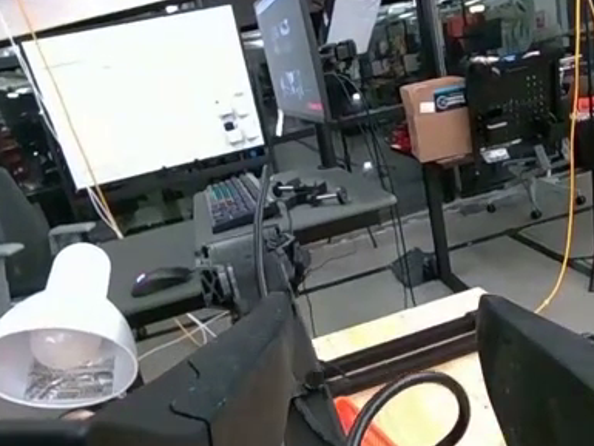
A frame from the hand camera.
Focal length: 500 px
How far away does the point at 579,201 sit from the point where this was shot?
About 330.6cm.
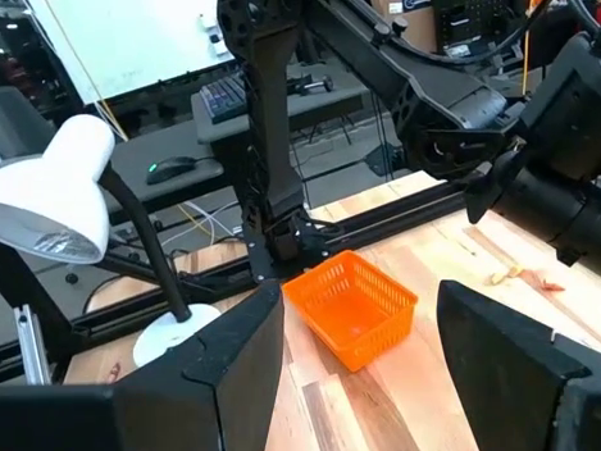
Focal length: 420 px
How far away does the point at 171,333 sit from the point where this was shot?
About 58.3cm.
